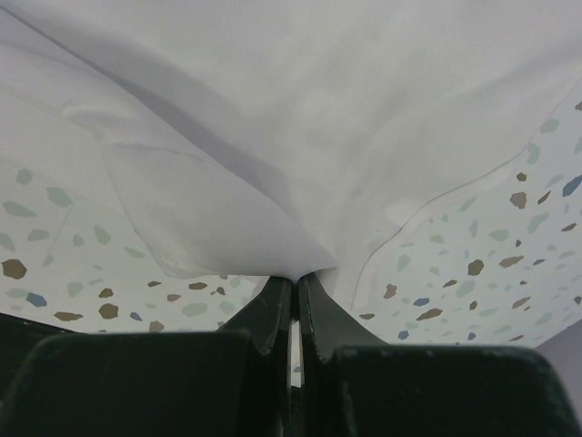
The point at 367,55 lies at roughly 7.6 in from the camera.
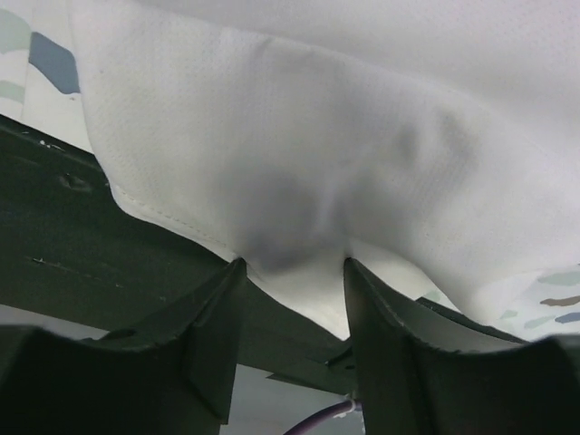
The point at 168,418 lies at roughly 2.6 in from the camera.
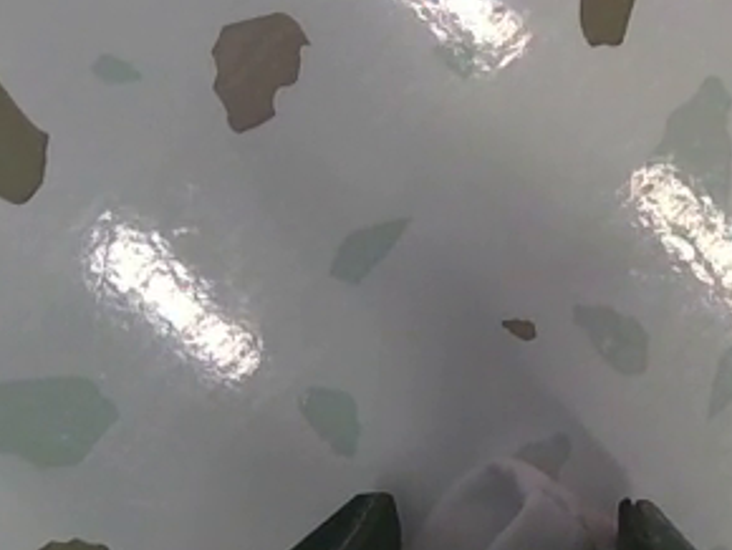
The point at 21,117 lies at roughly 5.9 in from the camera.
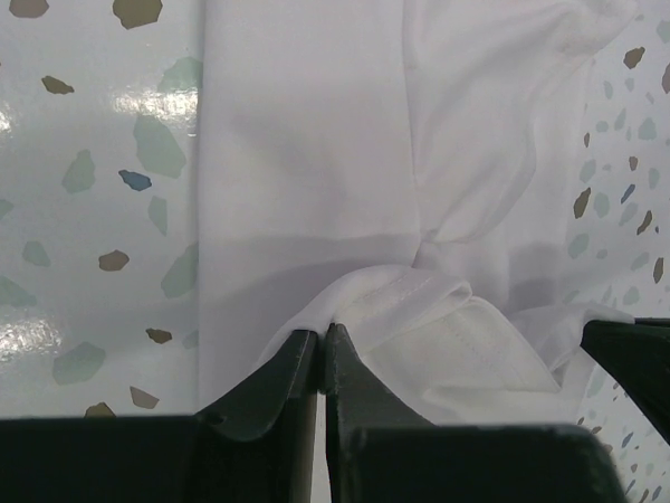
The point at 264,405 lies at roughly 3.1 in from the camera.
